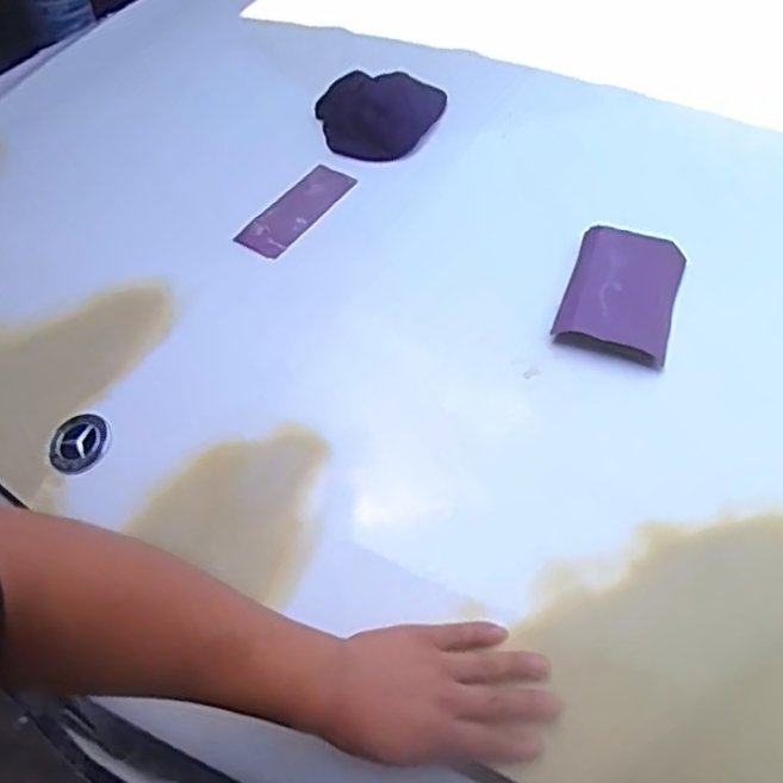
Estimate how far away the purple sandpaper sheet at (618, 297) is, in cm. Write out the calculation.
Edges: (637, 232), (604, 353)
Actual span: about 11.7 cm
Span in the image = sqrt((637 - 604)^2 + (353 - 232)^2) = 125 px
Focal length: about 710 px
Distance = focal length * actual span / span in the image = 710 * 11.7 / 125 = 66.5 cm
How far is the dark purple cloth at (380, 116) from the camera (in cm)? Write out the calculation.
Edges: (314, 108), (446, 108)
Actual span: about 15.2 cm
Span in the image = 446 - 314 = 132 px
Distance = focal length * actual span / span in the image = 710 * 15.2 / 132 = 81.8 cm
